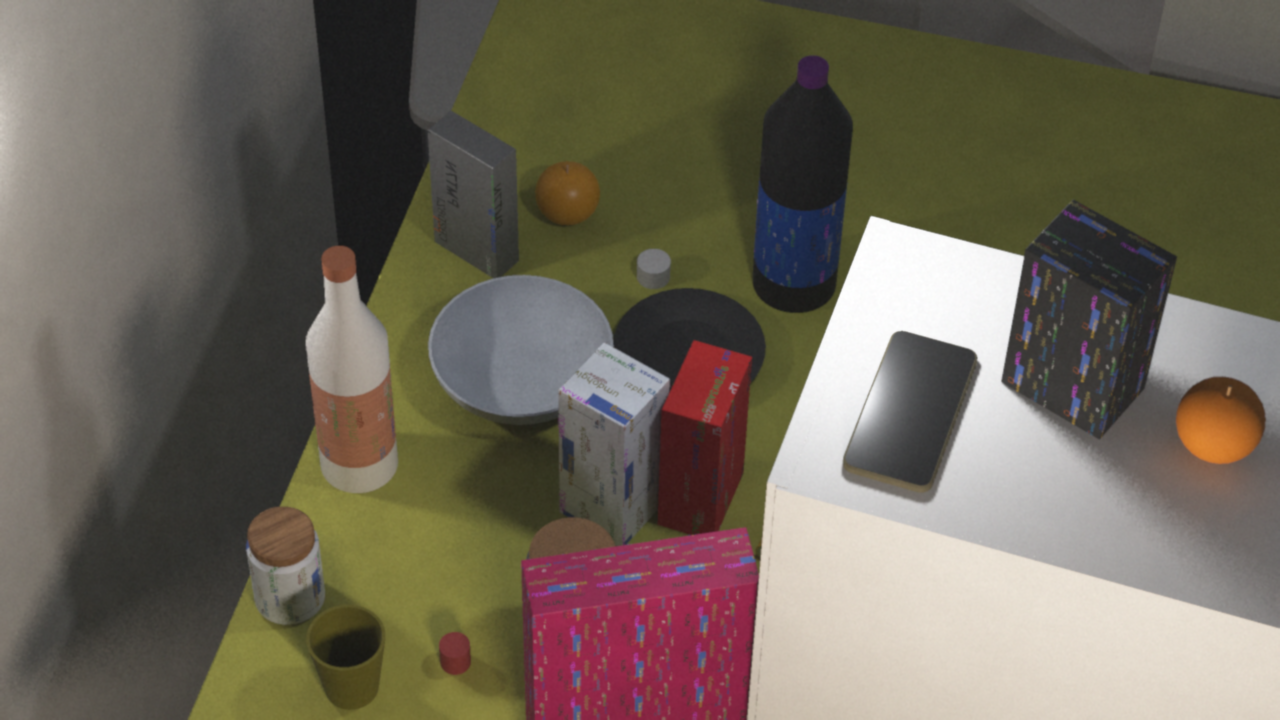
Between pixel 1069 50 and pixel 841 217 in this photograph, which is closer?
pixel 841 217

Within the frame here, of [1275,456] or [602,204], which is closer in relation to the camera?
[1275,456]

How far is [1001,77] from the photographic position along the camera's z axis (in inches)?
120.70

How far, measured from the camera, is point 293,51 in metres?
3.310

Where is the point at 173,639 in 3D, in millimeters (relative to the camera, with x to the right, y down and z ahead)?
(-565, 338, 3327)

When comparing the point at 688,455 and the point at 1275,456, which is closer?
the point at 1275,456

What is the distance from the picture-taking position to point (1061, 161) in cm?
298.4

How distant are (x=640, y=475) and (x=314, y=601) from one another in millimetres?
327

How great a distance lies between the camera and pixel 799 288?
280.9cm

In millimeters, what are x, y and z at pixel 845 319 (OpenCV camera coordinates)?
(168, -33, 2244)

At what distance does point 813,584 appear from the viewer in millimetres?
2211

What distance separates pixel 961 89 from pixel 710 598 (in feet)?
3.160

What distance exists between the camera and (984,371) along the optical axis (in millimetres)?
2212

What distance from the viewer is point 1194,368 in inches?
87.29

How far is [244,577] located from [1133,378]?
5.583 feet

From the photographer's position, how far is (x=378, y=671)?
2.495 m

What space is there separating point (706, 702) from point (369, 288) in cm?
175.0

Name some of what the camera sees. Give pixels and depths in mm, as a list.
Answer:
- bowl (514, 346): 2798 mm
- jar (285, 565): 2507 mm
